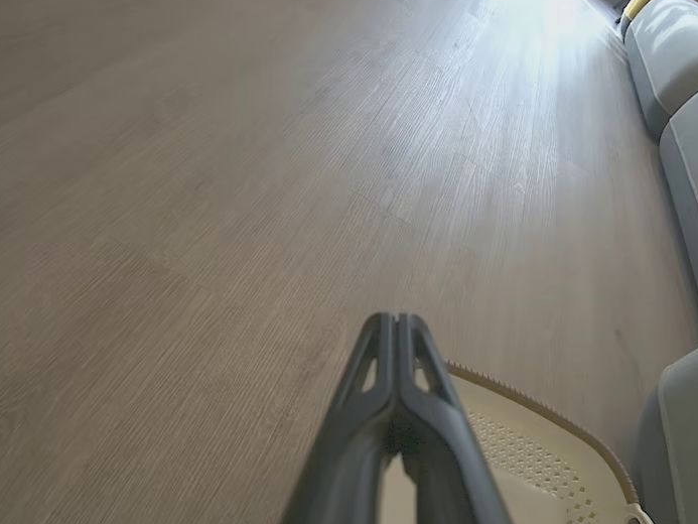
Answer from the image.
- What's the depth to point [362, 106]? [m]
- Roughly 1.043 metres
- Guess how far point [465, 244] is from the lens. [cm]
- Roughly 87.6 centimetres
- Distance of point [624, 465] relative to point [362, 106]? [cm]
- Roughly 82.3 centimetres
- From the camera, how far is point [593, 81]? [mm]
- Roughly 1873 millimetres
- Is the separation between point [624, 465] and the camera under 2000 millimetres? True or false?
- True
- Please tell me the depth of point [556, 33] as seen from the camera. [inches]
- Roughly 83.0 inches
